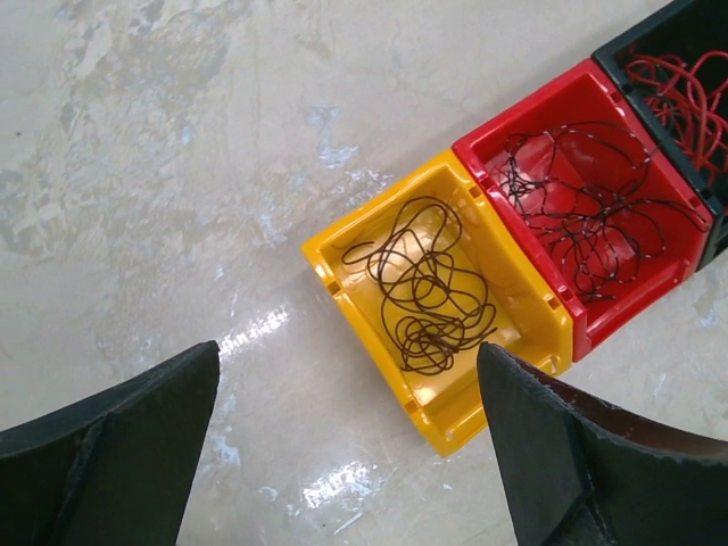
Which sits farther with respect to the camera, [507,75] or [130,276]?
[507,75]

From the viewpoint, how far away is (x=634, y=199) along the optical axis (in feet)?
1.13

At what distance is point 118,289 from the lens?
1.147 feet

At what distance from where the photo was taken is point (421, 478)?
13.65 inches

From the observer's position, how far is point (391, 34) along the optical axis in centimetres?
38.2

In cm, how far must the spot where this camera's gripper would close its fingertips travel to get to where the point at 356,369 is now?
21.0

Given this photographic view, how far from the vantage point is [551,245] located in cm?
36.5

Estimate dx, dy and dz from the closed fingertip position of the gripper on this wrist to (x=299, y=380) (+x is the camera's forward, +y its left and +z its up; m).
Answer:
(0.201, 0.048, -0.057)

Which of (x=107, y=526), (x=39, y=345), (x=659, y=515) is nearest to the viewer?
(x=659, y=515)

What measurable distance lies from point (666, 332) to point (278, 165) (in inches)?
13.86

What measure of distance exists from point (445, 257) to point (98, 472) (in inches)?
11.94

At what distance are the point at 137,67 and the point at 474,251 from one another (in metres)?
0.32

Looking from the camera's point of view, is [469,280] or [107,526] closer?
[107,526]

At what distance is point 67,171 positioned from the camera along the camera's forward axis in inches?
14.05

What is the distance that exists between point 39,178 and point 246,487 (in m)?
0.30

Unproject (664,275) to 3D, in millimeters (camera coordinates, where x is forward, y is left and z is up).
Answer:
(326, -218, 1)

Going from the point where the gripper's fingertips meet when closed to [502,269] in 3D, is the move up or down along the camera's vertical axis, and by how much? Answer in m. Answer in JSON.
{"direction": "up", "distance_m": 0.030}

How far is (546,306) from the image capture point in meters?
0.29

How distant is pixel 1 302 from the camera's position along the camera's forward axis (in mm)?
344

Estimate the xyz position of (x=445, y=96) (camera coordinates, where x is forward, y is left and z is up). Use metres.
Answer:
(0.378, -0.063, 0.155)

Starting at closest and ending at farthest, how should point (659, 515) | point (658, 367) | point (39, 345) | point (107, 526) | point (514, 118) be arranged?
point (659, 515), point (107, 526), point (514, 118), point (39, 345), point (658, 367)

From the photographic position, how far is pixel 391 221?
335 millimetres

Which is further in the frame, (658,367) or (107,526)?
(658,367)

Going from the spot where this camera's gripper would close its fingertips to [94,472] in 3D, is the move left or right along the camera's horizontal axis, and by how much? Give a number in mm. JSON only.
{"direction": "left", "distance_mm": 42}

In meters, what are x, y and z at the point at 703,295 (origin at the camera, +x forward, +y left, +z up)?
(0.372, -0.282, -0.016)

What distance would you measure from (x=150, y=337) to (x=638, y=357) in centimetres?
39.6

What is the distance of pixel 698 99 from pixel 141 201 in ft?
1.49
